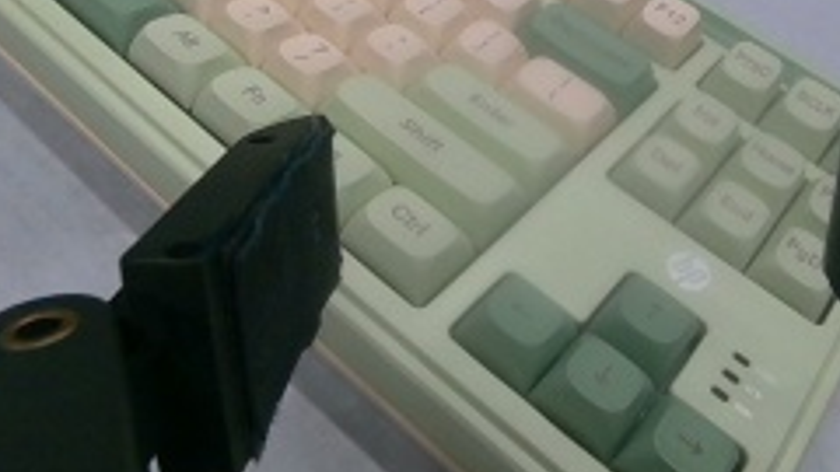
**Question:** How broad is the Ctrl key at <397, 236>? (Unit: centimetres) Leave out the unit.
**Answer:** 2.2

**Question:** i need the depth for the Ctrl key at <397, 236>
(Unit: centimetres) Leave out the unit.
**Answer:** 15.0

